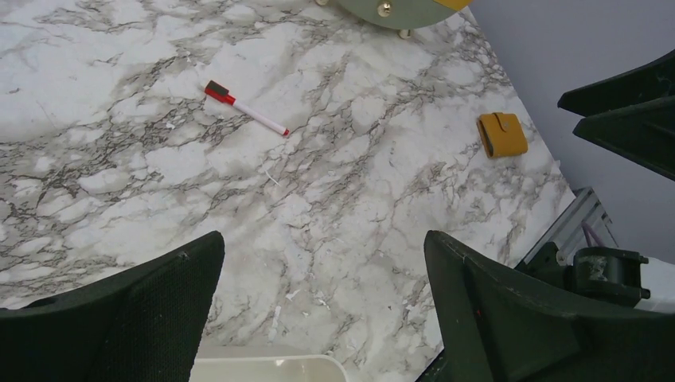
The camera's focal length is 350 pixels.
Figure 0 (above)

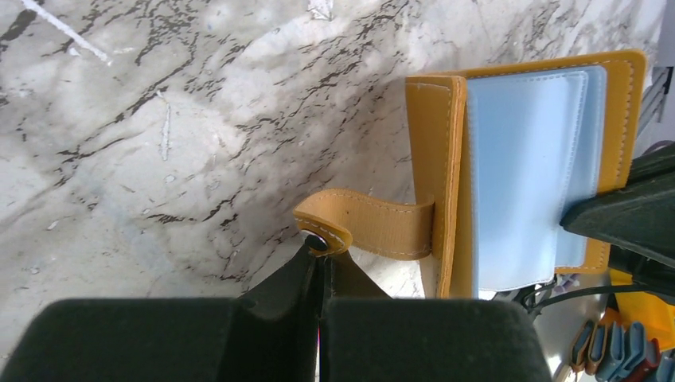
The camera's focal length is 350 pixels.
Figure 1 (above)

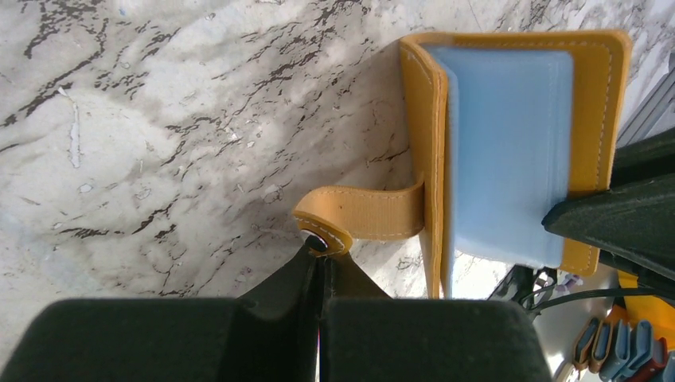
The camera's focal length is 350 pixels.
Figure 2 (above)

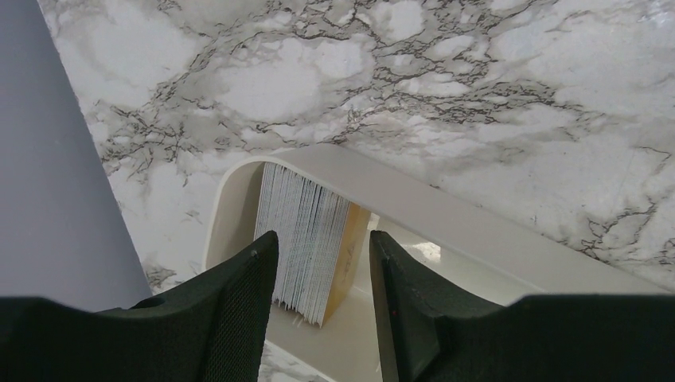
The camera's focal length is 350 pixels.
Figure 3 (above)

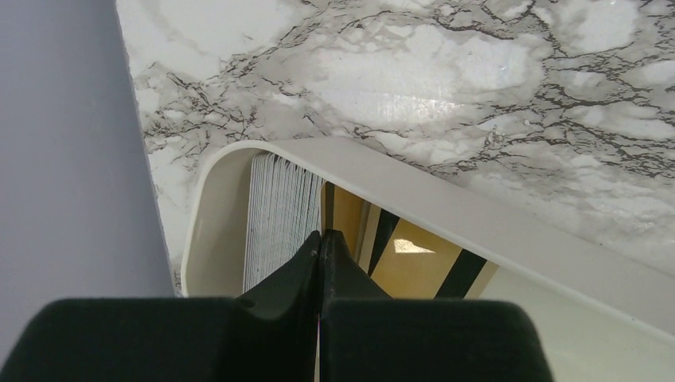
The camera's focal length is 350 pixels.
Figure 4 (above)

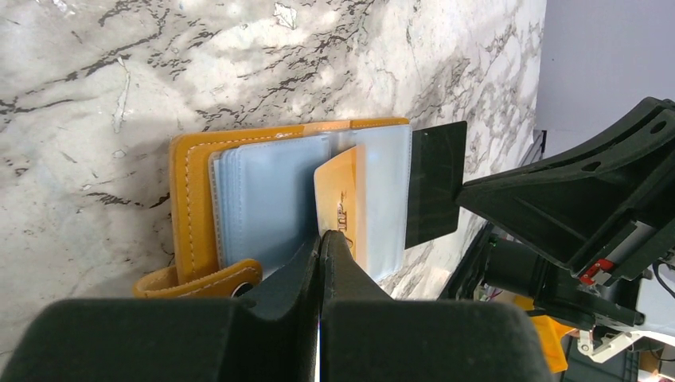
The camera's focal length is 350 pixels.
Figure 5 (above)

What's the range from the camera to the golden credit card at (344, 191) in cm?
15.2 centimetres
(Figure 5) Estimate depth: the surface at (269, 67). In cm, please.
13.1 centimetres
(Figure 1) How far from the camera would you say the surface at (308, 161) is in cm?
13.9 centimetres
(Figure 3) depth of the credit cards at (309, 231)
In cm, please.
18.7 centimetres
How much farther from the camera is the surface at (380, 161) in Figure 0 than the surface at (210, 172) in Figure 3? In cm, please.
21.2 centimetres
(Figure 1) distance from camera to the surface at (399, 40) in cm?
15.3 centimetres
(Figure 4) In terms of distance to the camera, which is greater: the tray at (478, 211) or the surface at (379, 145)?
the surface at (379, 145)
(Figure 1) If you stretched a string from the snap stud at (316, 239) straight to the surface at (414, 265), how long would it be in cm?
10.4 centimetres
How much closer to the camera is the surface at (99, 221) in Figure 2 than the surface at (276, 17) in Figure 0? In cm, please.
36.9 centimetres
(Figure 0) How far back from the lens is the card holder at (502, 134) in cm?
61.8 centimetres
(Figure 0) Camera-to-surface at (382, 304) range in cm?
42.8 centimetres
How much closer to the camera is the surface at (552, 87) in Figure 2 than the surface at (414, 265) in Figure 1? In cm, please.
9.7 centimetres
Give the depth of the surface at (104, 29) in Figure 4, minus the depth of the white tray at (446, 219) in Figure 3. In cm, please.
9.6 centimetres
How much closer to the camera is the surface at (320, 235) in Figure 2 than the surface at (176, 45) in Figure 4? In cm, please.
11.3 centimetres
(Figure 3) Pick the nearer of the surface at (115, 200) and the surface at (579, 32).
the surface at (579, 32)
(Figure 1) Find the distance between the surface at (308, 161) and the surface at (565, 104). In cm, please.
9.5 centimetres
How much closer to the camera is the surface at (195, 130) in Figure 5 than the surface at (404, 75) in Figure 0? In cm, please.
44.5 centimetres
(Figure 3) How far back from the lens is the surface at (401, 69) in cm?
20.6 centimetres
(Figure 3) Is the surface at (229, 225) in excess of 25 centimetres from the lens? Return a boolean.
false
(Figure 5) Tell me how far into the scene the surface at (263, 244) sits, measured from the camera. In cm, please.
12.5 centimetres
